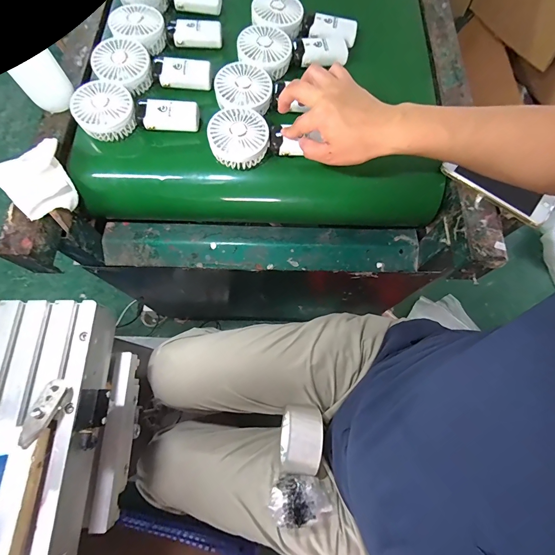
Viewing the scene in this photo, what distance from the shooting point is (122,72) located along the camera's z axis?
497mm

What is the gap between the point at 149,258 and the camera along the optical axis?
0.61 meters

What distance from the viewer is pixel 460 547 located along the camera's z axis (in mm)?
195

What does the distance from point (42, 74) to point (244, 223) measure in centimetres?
37.9

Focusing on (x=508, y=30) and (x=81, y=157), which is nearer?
(x=81, y=157)

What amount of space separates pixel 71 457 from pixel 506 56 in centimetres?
165.1

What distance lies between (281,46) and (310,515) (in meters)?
0.70

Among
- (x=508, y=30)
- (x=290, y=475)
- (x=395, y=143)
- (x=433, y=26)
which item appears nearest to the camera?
(x=395, y=143)

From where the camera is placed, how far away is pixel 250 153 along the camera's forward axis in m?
0.47

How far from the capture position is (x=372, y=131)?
376 mm

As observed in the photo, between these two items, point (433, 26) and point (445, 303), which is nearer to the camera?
point (433, 26)

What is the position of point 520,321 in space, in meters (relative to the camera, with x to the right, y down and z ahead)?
(0.187, 0.034, 0.241)

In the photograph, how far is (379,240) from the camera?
0.60 meters

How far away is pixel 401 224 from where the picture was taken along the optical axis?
1.867 ft

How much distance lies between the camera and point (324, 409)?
507 millimetres

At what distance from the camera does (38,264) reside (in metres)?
0.47

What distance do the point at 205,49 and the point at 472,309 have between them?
46.88 inches

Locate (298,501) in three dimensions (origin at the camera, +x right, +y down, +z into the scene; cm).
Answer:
(2.9, 30.6, 42.7)

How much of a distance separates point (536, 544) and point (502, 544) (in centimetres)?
1.8

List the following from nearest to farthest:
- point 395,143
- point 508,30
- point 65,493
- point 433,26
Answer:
point 65,493, point 395,143, point 433,26, point 508,30

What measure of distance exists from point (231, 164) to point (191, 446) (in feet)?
1.44

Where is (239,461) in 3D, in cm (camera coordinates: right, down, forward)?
(-6.0, 28.7, 48.7)
